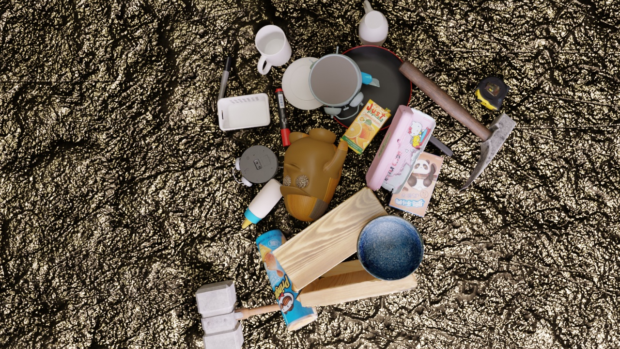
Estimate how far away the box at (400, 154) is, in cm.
101.5
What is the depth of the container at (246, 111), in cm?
112.1
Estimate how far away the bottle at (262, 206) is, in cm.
110.8
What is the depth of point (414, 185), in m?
1.056
